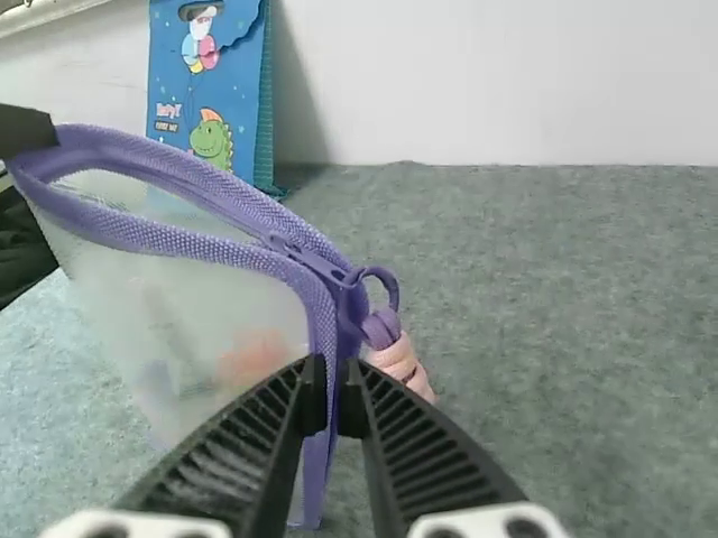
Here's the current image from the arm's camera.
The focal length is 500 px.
The depth of the zip slider @ (323, 267) is 138 mm.
The depth of pixel (436, 228) is 455 mm.
The depth of pixel (219, 191) is 155 mm.
The depth of pixel (236, 482) is 84 mm.
The depth of pixel (619, 361) is 299 mm.
The depth of pixel (300, 44) is 537 mm.
